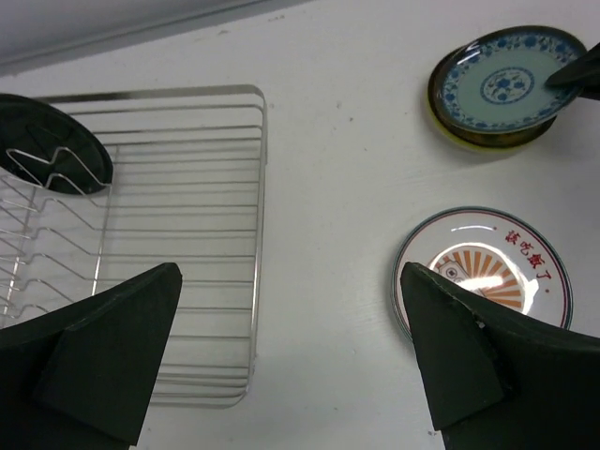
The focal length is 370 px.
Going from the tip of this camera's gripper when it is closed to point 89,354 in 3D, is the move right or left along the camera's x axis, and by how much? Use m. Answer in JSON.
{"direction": "left", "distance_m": 0.046}

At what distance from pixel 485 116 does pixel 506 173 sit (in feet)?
0.237

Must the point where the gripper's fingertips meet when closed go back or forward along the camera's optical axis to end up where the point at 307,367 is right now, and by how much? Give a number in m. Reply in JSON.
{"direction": "forward", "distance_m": 0.245}

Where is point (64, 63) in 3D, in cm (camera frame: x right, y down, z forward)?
(-35.8, -25.1, 54.4)

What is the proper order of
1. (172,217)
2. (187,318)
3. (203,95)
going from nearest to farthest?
(187,318)
(172,217)
(203,95)

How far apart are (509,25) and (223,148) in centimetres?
41.7

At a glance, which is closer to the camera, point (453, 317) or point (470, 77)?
point (453, 317)

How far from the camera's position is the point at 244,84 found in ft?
1.648

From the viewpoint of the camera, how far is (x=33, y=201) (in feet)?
1.586

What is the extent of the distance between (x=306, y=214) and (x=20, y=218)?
379mm

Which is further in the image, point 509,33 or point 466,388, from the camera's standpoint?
point 509,33

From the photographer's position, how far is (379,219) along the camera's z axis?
16.98 inches

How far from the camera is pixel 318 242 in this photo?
16.97 inches

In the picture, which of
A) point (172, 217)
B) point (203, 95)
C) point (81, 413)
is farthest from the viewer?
point (203, 95)

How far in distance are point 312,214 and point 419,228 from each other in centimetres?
12.4

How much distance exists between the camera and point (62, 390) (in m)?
0.078

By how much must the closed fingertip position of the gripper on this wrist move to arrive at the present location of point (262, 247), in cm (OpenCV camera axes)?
(-4.1, 0.4, 28.7)

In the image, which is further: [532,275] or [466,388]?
[532,275]

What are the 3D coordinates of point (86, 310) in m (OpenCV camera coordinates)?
(-0.056, 0.021, 0.094)

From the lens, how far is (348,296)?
0.411 m

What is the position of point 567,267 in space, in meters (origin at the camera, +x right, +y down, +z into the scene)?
(0.289, 0.041, 0.394)

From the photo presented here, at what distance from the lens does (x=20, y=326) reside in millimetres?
85

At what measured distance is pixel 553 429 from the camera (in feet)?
0.207

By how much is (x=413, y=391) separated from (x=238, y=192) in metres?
0.301

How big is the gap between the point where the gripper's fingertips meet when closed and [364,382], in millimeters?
285

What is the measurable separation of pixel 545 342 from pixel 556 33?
481mm

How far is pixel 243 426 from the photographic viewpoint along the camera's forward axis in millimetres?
385
